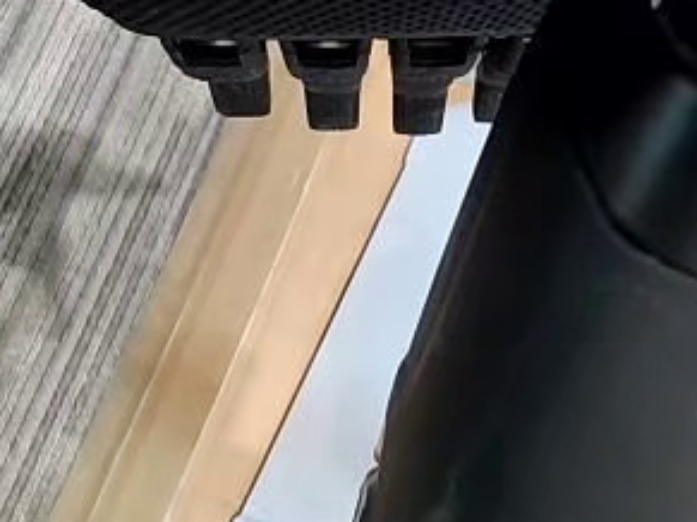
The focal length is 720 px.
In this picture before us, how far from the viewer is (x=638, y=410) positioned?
0.065 m

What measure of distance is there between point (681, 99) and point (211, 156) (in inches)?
25.80

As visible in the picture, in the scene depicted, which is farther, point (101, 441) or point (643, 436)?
point (101, 441)

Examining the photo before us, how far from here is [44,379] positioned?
25.07 inches

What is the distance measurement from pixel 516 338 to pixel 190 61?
101 mm

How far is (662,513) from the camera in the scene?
7.1 cm

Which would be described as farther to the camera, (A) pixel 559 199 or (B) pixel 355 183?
(B) pixel 355 183

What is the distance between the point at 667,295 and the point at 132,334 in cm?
64.4

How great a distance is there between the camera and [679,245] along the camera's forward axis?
0.057 metres

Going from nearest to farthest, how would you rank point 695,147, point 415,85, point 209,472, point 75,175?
point 695,147, point 415,85, point 209,472, point 75,175

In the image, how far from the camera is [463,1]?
0.081 m

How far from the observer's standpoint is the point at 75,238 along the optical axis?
2.070 ft

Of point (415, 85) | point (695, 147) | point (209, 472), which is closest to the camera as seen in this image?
point (695, 147)

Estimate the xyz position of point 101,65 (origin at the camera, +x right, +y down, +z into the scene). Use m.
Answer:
(-0.208, -0.165, 0.619)

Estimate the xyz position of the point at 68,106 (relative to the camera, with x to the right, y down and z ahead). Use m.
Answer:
(-0.231, -0.128, 0.610)

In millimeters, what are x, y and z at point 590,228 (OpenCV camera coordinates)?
(20, -3, 60)

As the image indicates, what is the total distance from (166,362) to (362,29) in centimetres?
53.6

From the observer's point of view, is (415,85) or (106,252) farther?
(106,252)

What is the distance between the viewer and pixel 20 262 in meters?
0.611

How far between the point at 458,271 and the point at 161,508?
0.510 meters

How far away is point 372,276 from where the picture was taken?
0.548 metres

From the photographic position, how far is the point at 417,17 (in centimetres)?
8.8
